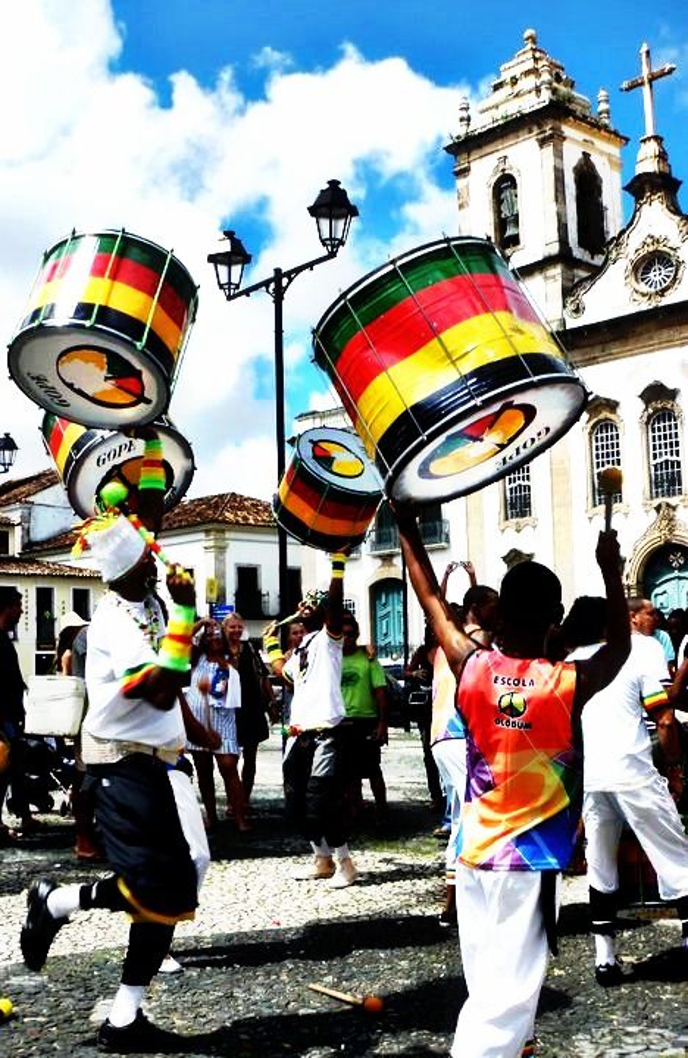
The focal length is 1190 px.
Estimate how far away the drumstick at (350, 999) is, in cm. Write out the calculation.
Edge pixels: (309, 989), (384, 1005)
True span ≈ 31.2 cm
Span in the image = √((384 - 309)² + (1005 - 989)²) = 77 px
Distance from the camera = focal length × true span / span in the image = 1190 × 31.2 / 77 = 482.2 cm
